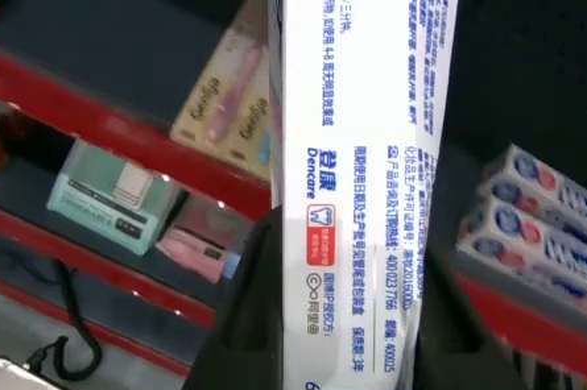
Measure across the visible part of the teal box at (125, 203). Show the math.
Real size ≈ 18.0 cm
Edges: (59, 173), (164, 222)
Size in pixels = √((164 − 59)² + (222 − 173)²) = 116 px
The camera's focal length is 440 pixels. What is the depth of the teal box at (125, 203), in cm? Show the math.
Distance = focal length × real size ÷ size in pixels = 440 × 18.0 ÷ 116 = 68.3 cm
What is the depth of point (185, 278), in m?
0.72
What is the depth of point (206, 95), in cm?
37.5
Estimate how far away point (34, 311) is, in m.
1.06
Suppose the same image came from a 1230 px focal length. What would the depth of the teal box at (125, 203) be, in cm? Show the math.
Distance = focal length × real size ÷ size in pixels = 1230 × 18.0 ÷ 116 = 190.9 cm
